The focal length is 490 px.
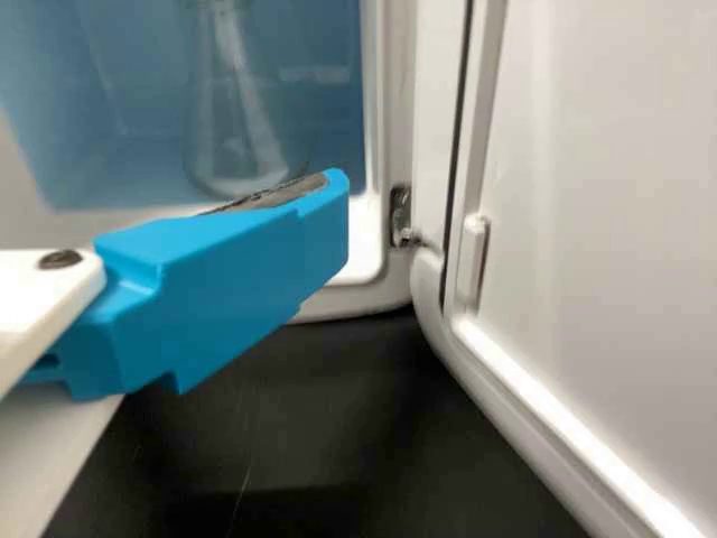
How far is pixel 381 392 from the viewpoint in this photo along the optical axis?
0.220 metres

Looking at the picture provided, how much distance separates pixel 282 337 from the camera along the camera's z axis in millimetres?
251

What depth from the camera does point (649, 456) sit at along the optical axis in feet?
0.463

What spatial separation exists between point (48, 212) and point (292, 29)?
214 mm

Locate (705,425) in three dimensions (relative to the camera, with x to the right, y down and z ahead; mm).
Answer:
(87, 39, 123)

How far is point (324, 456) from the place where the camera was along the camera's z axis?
0.645 ft

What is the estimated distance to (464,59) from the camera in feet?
0.504

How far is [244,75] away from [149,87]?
0.075 metres

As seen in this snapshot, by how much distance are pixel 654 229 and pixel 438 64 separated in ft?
0.282

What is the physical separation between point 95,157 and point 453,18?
308mm

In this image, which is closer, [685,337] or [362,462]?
[685,337]

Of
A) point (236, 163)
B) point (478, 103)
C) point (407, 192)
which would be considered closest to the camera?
point (478, 103)

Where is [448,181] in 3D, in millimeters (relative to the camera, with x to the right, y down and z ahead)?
(35, -32, 178)

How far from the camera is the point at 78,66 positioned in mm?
354

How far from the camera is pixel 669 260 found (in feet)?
0.387

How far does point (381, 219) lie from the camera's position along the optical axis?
0.750ft

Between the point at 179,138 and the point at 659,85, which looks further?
the point at 179,138

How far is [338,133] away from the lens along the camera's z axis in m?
0.395

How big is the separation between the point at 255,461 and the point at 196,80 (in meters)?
0.305

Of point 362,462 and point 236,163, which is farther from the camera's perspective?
point 236,163

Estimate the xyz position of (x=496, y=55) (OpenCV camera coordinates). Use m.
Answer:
(0.042, -0.062, 0.143)

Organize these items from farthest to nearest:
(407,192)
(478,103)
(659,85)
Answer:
(407,192) > (478,103) > (659,85)

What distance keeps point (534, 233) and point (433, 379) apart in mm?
95
